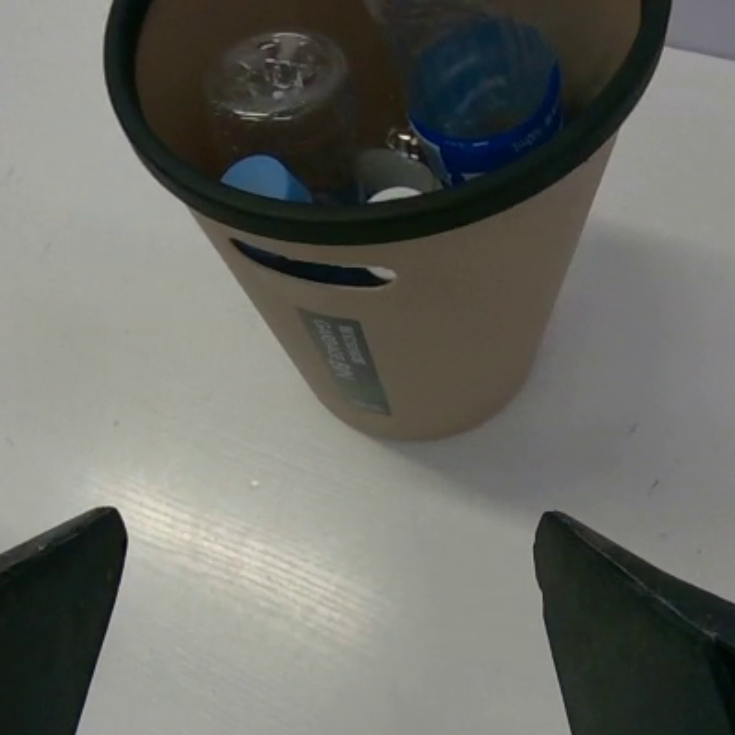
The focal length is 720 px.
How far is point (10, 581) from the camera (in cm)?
10.3
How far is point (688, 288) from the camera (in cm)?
46.1
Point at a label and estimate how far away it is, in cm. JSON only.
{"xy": [340, 338], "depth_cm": 30.3}
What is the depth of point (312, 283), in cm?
26.0
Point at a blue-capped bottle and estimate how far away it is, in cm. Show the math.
Pixel: (481, 72)
Opposite edges: (408, 94), (547, 42)
Span in the image = √((547 - 408)² + (94 - 42)²) = 148 px
Physical span ≈ 6.5 cm
Distance = focal length · physical span / span in the image = 720 · 6.5 / 148 = 31.6 cm
